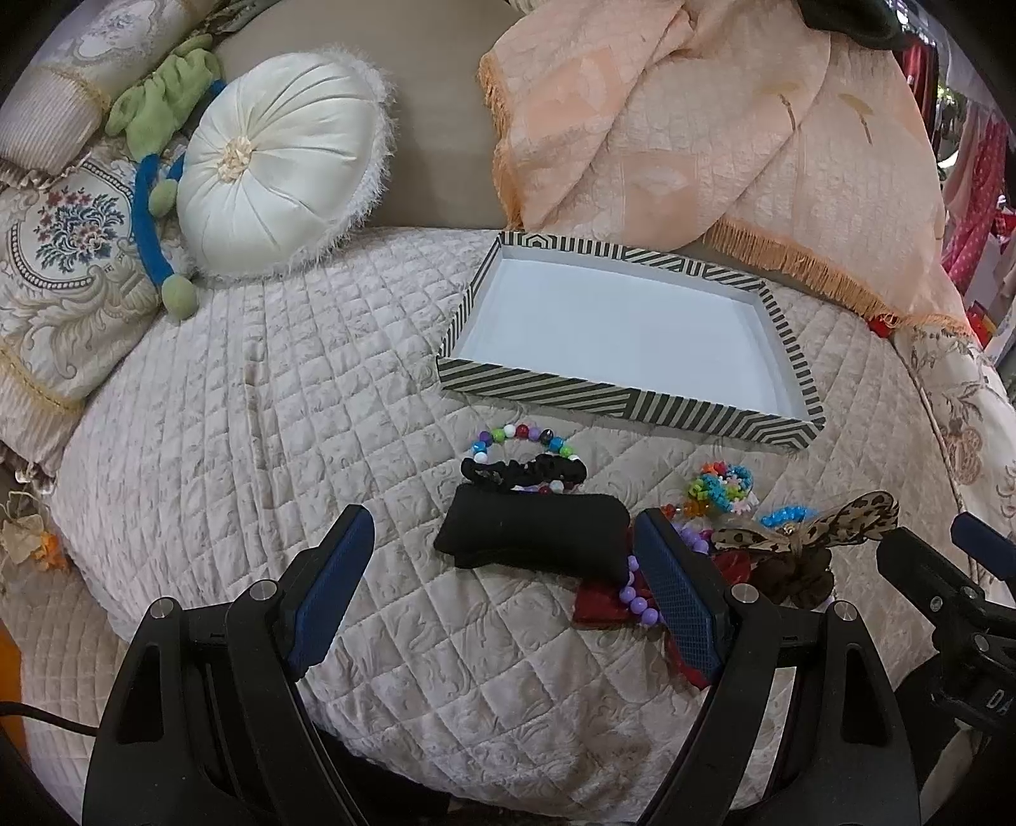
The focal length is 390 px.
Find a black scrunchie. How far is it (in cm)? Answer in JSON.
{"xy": [499, 477], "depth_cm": 22.9}
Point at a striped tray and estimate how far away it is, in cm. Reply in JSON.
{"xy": [460, 374], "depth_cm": 29.9}
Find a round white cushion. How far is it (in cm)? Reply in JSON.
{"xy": [284, 164], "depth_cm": 37.2}
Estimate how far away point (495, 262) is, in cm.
42.1
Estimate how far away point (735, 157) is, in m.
0.346
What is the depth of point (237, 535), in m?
0.230
